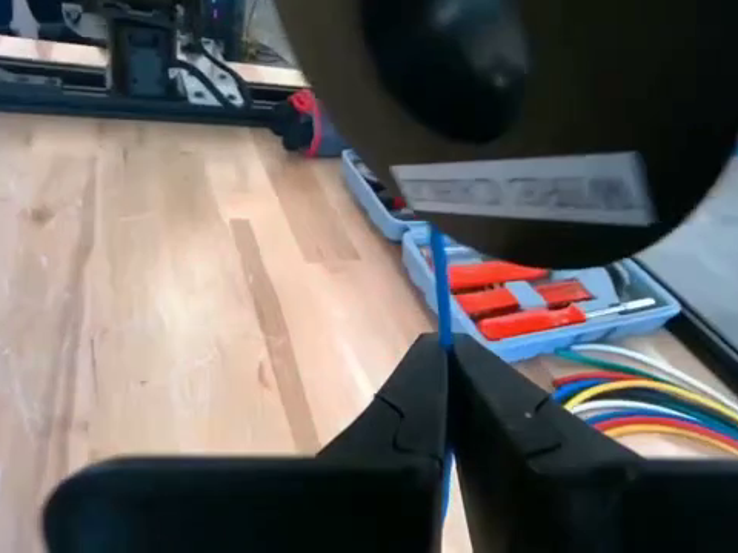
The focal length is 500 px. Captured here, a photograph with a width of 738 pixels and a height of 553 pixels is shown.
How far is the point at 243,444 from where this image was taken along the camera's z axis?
0.794 feet

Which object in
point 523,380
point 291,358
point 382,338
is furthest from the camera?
point 382,338

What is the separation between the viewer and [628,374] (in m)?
0.324

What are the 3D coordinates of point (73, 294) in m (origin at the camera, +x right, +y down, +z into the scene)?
(-0.167, 0.010, 0.292)

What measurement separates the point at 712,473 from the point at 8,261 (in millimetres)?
354

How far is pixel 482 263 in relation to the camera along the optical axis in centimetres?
36.6

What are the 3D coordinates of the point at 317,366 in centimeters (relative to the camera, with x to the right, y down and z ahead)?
(-2.9, 5.1, 28.7)

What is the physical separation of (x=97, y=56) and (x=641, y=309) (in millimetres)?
557

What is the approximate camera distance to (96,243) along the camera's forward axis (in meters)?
0.326

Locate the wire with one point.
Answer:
(442, 300)

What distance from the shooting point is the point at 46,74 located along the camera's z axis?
453 mm

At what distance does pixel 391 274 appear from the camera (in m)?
0.366

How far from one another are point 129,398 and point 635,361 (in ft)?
1.050

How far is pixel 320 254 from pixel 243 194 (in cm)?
9.0

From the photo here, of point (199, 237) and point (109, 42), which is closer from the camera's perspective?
point (199, 237)

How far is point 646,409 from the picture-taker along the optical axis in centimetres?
30.6

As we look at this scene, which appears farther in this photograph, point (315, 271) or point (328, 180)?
point (328, 180)

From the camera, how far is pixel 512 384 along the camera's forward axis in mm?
78
